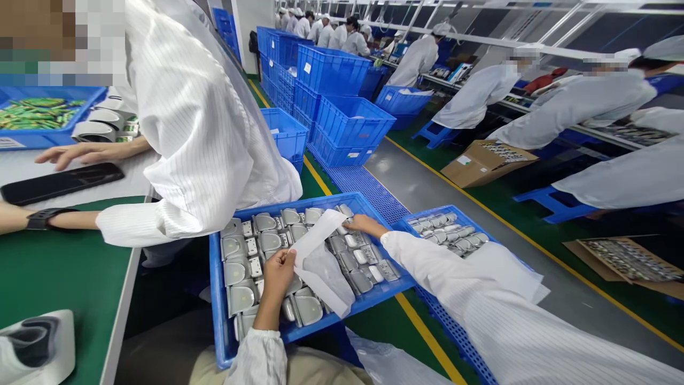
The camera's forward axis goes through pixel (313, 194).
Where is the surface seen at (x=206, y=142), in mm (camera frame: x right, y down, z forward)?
(-135, -87, 212)

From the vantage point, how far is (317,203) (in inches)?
24.91

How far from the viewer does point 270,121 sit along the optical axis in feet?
4.02

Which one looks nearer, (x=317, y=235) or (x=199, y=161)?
(x=199, y=161)

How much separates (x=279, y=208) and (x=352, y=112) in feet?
4.98

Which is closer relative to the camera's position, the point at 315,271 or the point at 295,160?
the point at 315,271

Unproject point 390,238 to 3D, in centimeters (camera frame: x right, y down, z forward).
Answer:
(20.7, 15.2, 45.0)

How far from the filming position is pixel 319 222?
498 millimetres

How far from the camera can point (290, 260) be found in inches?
16.08

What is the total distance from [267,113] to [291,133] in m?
0.40

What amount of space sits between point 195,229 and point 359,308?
41.8cm

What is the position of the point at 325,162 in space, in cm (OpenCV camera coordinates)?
(11.2, -40.8, 158.2)

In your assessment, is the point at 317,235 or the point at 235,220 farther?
the point at 235,220

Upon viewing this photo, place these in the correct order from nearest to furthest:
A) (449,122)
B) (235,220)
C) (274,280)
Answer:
1. (274,280)
2. (235,220)
3. (449,122)

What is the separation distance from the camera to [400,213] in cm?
124.2

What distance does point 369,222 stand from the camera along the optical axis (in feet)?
1.83

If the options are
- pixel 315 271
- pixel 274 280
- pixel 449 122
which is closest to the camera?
pixel 274 280

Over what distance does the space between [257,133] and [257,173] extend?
16.9 cm

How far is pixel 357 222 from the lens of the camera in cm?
57.8

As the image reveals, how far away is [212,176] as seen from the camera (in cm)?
23.6

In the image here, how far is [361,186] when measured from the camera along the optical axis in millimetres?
1463

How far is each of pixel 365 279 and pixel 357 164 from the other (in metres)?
1.38

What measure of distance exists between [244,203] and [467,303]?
567 mm
